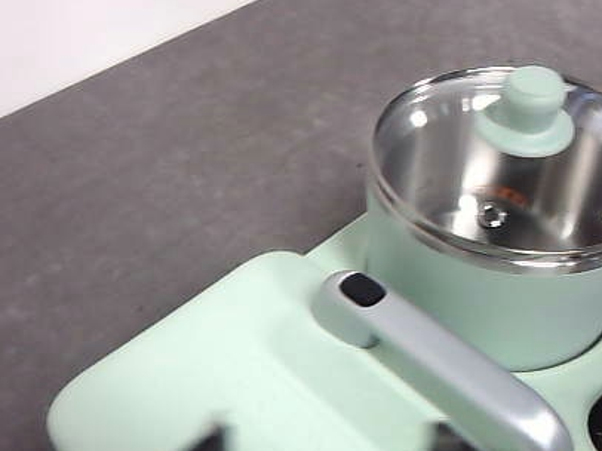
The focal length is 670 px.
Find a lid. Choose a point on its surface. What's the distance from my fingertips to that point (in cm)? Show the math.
Where the fingertips would meet: at (336, 444), depth ≈ 12.3 cm
Lid: at (522, 169), depth ≈ 35.0 cm
Ahead = object depth - fingertip depth = 35.0 - 12.3 = 22.7 cm
Right of the fingertips ≈ 9.8 cm
Down from the fingertips ≈ -8.8 cm
Distance = √(ahead² + right² + down²) = √(22.7² + 9.8² + (-8.8)²) = 26.2 cm
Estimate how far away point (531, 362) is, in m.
0.37
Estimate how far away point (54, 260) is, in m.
0.51
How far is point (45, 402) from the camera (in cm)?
42.7
